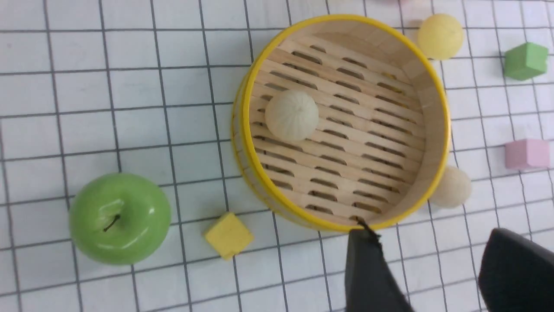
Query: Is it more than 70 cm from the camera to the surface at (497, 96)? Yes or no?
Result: No.
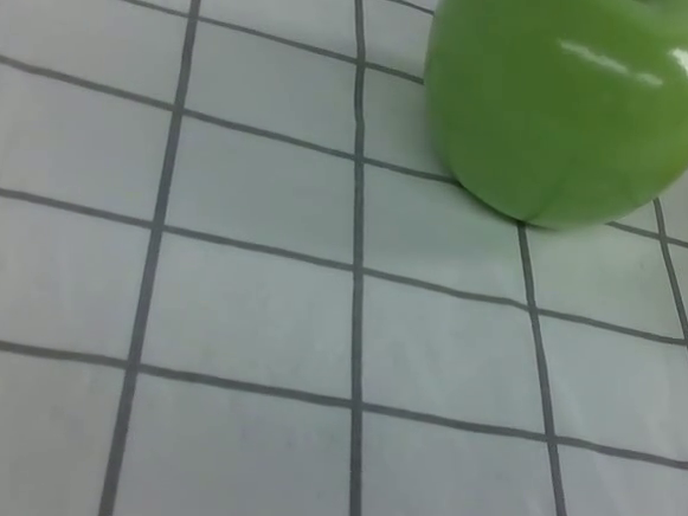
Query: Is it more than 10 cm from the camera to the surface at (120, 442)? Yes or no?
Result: Yes.
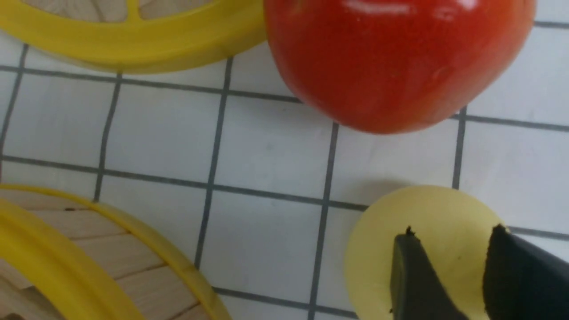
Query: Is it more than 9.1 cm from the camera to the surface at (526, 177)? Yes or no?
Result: Yes.
